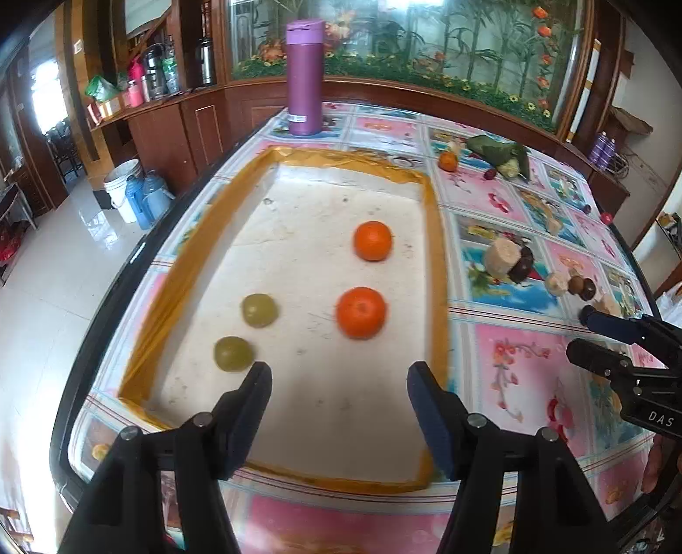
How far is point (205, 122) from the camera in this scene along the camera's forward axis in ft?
3.60

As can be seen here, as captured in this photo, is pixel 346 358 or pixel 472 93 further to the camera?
pixel 472 93

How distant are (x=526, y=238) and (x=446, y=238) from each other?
0.13 metres

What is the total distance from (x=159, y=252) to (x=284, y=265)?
0.14m

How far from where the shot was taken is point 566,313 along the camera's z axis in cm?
21.5

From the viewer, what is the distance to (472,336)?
0.19 m

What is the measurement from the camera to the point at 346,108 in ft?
1.65

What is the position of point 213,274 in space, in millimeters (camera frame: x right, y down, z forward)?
(-110, -4, 214)

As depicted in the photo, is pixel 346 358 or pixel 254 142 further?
pixel 254 142

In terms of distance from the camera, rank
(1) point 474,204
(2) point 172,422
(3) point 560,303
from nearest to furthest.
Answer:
(2) point 172,422 < (3) point 560,303 < (1) point 474,204

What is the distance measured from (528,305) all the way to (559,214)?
0.28m

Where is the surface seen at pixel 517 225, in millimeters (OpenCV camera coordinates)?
(234, -73, 298)

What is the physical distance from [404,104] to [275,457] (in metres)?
1.34

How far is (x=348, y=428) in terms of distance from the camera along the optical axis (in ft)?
0.48

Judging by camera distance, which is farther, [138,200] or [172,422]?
[138,200]

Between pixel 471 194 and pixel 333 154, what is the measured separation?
0.20 m

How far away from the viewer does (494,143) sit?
1.320 feet

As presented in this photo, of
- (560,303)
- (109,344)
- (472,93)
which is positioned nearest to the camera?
(109,344)

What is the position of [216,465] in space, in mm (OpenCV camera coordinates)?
(-36, 53, 56)

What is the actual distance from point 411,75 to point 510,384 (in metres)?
1.32

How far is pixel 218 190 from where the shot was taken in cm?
29.6

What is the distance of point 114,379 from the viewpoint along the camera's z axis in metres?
0.14

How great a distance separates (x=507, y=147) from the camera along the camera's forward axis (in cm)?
37.8
